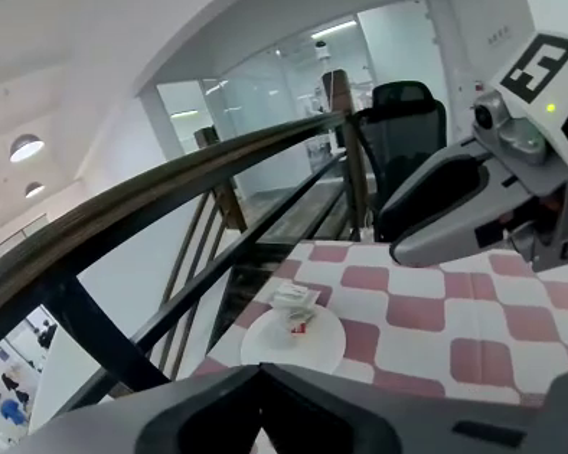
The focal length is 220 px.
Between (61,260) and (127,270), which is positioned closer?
(61,260)

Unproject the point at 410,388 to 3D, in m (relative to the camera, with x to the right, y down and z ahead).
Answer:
(0.150, 0.176, 0.194)

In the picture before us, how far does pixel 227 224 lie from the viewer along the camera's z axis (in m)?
2.39

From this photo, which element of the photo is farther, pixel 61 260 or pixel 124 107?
pixel 124 107

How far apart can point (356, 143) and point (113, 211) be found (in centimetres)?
144.9

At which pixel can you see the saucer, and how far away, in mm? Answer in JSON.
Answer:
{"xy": [296, 340], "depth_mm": 286}

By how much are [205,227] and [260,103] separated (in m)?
2.67

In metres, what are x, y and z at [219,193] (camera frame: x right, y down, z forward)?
(-0.672, -0.362, 2.244)

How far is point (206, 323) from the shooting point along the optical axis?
6.552 ft

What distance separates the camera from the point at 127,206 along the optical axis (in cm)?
26.7

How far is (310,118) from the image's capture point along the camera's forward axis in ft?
2.72

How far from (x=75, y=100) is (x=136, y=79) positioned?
1784 millimetres

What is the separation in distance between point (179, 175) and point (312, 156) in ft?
12.31

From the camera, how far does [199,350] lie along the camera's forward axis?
6.018ft

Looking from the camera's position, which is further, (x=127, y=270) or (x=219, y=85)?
(x=219, y=85)

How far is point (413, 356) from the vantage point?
0.23 metres

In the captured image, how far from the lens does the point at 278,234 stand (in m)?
2.37

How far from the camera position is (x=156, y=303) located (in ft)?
5.29
